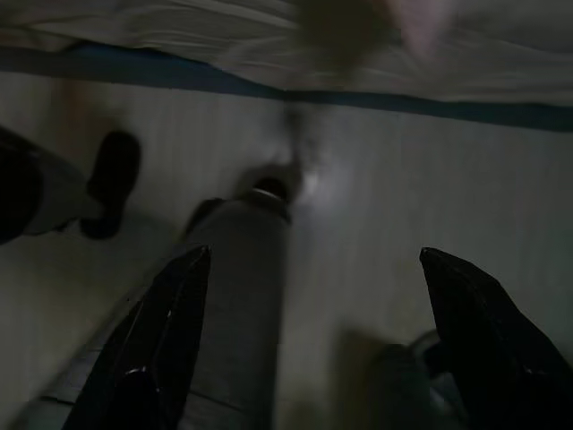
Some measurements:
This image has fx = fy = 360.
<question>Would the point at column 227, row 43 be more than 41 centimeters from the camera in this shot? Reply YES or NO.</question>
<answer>NO.</answer>
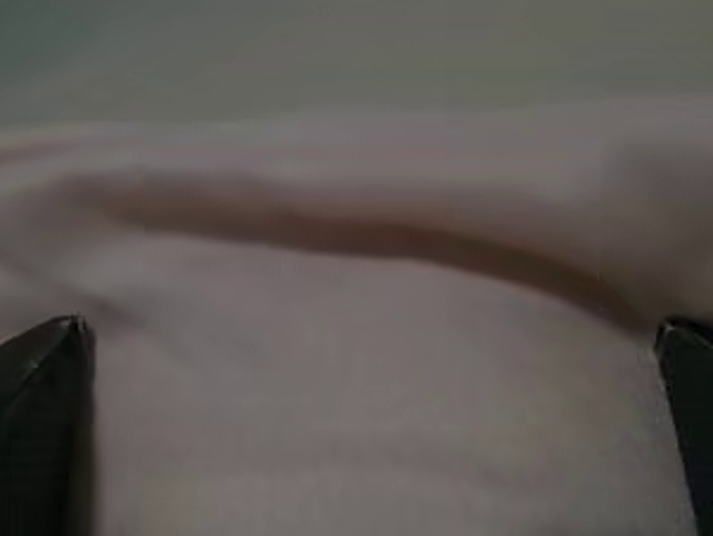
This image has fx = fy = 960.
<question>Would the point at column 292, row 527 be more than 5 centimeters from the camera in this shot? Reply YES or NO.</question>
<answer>YES.</answer>
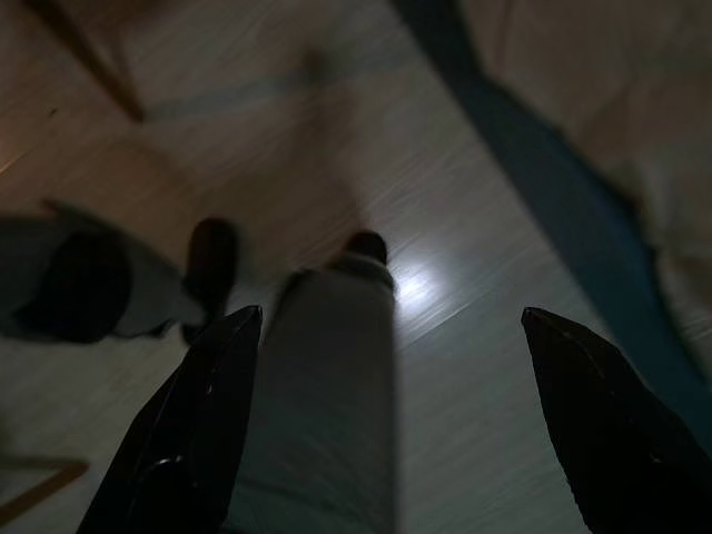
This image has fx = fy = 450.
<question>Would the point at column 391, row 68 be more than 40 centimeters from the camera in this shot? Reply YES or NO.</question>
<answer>YES.</answer>
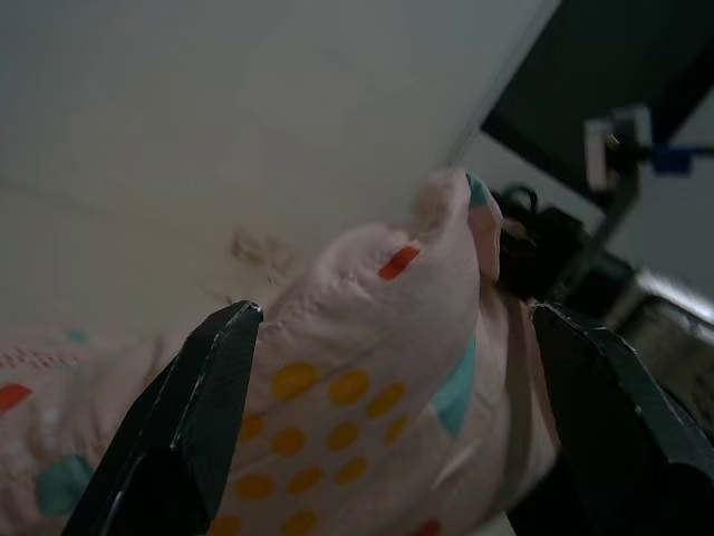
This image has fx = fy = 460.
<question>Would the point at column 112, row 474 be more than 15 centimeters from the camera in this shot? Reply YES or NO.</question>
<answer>NO.</answer>
